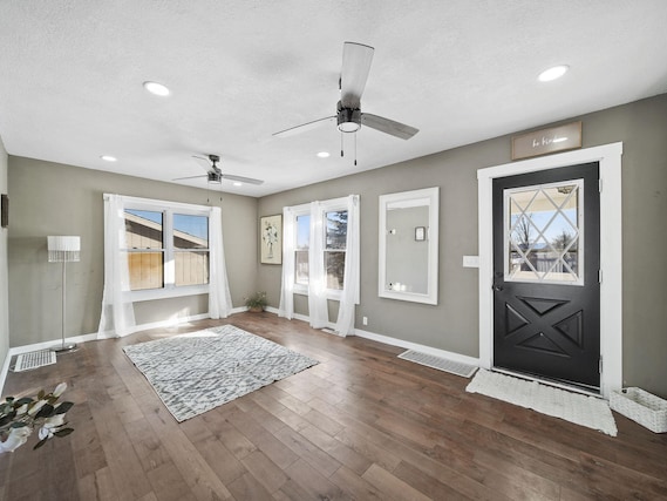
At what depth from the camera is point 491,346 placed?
321cm

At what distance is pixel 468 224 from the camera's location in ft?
11.1

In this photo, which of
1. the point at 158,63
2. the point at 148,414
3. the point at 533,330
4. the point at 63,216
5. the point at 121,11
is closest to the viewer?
the point at 121,11

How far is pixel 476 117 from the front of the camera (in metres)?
2.74

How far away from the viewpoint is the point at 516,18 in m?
1.60

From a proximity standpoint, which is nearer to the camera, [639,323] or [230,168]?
[639,323]

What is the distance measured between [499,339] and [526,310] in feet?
1.41

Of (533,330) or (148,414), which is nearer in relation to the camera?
(148,414)

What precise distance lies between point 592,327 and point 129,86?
4431 mm

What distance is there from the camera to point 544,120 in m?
2.79

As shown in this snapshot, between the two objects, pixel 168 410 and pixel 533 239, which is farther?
pixel 533 239

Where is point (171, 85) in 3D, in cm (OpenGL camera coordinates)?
(-123, 126, -216)

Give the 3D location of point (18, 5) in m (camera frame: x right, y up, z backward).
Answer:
(-1.64, 1.27, -1.46)

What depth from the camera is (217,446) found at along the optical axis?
1977 millimetres

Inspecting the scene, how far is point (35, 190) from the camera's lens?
3.79 metres

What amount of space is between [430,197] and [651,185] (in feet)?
6.18

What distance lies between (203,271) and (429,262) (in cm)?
424

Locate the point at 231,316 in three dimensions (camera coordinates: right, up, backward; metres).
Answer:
(-2.04, -1.30, -5.67)

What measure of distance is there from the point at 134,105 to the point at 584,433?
441 cm

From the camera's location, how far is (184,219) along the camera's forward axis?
529 centimetres

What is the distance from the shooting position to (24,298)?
369 cm

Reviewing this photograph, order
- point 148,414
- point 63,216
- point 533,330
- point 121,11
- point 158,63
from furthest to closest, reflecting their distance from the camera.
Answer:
point 63,216 > point 533,330 > point 148,414 > point 158,63 > point 121,11

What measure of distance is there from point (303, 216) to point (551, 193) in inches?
150
